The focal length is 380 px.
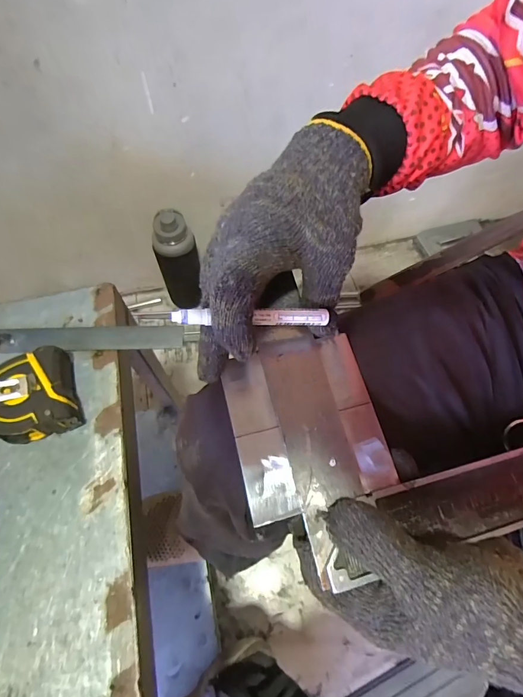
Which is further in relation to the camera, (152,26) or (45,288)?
(45,288)

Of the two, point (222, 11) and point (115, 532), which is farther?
point (222, 11)

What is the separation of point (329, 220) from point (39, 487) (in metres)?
0.307

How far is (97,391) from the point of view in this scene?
13.52 inches

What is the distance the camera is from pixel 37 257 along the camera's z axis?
0.847 metres

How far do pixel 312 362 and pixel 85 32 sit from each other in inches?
23.40

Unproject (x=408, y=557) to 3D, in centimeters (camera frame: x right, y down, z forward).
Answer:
(7.9, 11.2, 20.2)

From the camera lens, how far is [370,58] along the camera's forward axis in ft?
2.168

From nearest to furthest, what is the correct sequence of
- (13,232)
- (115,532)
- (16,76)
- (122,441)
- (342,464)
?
(342,464) < (115,532) < (122,441) < (16,76) < (13,232)

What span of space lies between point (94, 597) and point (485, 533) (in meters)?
0.275

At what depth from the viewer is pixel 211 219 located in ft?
2.929

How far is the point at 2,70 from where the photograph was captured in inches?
21.03

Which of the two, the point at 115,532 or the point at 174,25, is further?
the point at 174,25

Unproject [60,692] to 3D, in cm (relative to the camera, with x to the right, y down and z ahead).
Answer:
(-13.4, 22.9, 25.5)

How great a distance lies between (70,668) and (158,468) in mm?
432

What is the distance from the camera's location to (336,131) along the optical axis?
0.243 m

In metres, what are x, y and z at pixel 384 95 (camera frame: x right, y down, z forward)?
(0.086, -0.177, 0.259)

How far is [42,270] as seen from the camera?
880 millimetres

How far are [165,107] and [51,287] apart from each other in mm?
524

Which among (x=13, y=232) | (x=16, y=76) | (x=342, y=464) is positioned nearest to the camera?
(x=342, y=464)

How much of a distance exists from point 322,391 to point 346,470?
0.055m

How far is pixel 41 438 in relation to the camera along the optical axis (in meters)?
0.324

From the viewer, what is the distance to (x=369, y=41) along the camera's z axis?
2.079 feet
